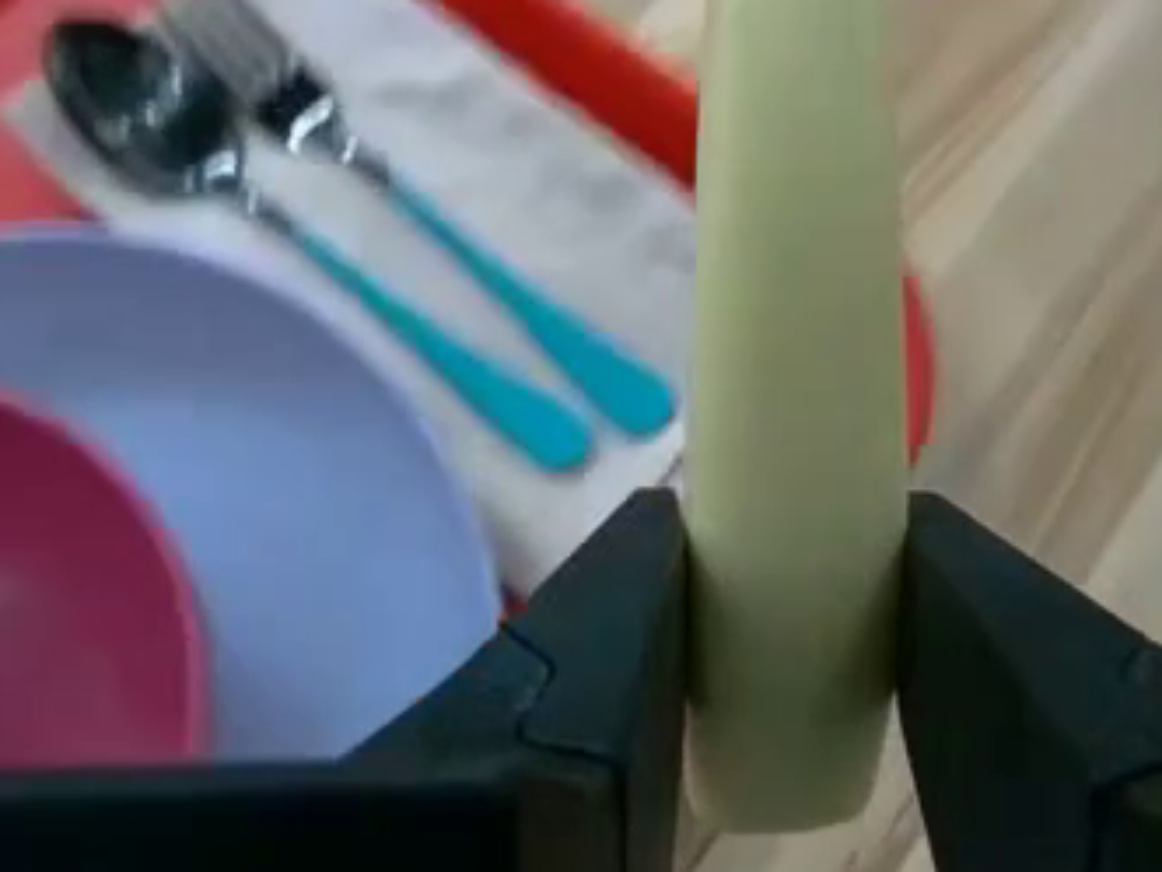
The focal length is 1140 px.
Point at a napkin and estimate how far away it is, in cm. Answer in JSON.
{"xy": [491, 141], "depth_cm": 35.9}
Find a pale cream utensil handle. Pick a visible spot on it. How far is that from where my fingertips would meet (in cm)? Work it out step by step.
Where the fingertips would meet: pixel (809, 556), depth ~ 11.0 cm
Pale cream utensil handle: pixel (803, 358), depth ~ 9.0 cm
Forward = object depth - fingertip depth = 9.0 - 11.0 = -2.0 cm
Right of the fingertips ~ -0.2 cm
Down from the fingertips ~ -1.9 cm
Total distance = sqrt(forward**2 + right**2 + down**2) = sqrt((-2.0)**2 + (-0.2)**2 + (-1.9)**2) = 2.8 cm
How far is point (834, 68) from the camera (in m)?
0.088
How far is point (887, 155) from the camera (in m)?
0.090
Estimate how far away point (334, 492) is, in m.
0.319
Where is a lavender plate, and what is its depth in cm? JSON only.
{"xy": [103, 327], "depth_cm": 31.9}
